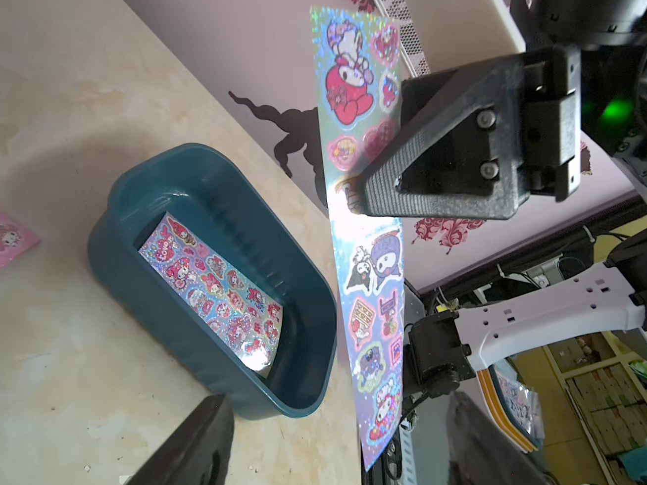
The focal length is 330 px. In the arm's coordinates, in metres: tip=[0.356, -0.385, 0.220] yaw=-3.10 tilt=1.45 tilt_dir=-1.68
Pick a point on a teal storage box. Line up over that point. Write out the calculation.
Teal storage box: pixel (191, 184)
Spot straight below the gripper: below the picture
Offset right in the picture: about -0.031 m
Offset up in the picture: about 0.260 m
Picture right, in the arm's axes = (cos(yaw), sin(yaw)) = (cos(-3.10), sin(-3.10)) = (-0.999, -0.042)
Picture up, in the arm's axes = (-sin(yaw), cos(yaw)) = (0.042, -0.999)
Move = offset right * picture right + offset up * picture up = -0.031 * (-0.999, -0.042) + 0.260 * (0.042, -0.999) = (0.042, -0.258) m
Target = tip + move = (0.356, -0.385) + (0.042, -0.258) = (0.398, -0.643) m
Length of the move = sqrt(0.042^2 + (-0.258)^2) = 0.261 m
Already lined up (within 0.02 m)? 0.261 >= 0.02, so no
